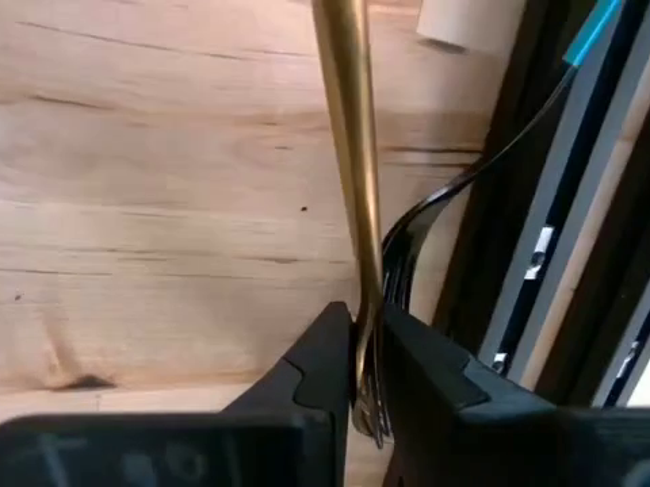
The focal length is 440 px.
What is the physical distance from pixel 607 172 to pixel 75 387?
15.0cm

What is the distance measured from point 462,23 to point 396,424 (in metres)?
0.085

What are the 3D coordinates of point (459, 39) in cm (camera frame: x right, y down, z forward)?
(2.9, -4.4, 9.4)

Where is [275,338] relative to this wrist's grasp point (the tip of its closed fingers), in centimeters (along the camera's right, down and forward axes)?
(-2.3, 0.6, 0.2)

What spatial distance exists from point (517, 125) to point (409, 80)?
0.028 meters

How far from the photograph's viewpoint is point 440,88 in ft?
0.319

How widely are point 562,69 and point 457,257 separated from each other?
50 mm

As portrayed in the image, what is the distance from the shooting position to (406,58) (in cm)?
9.2

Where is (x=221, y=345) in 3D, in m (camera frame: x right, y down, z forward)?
(-0.025, 0.025, 0.106)

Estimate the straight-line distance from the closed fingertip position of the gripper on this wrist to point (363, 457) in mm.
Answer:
59

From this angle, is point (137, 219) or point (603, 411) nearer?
point (603, 411)

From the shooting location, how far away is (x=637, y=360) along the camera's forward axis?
14.3 centimetres

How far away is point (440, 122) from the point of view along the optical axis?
0.330 feet

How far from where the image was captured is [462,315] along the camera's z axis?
0.118 meters

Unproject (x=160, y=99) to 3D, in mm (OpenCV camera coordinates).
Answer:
(-31, -27, 81)

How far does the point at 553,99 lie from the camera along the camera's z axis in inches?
3.70

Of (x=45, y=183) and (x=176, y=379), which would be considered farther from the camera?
(x=176, y=379)

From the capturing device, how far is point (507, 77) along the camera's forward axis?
3.97 inches

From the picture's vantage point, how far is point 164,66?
0.079 metres

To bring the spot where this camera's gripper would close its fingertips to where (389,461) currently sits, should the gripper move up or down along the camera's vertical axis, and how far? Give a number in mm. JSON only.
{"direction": "down", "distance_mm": 54}

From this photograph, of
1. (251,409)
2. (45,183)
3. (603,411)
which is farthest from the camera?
(45,183)

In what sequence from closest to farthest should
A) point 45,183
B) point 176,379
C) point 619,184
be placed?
point 45,183 < point 176,379 < point 619,184

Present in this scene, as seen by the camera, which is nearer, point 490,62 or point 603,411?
point 603,411

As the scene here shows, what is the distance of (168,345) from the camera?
0.334 ft

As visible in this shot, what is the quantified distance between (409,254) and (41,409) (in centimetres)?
9.2

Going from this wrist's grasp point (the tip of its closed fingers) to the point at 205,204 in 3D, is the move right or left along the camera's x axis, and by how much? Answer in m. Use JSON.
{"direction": "left", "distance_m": 0.036}
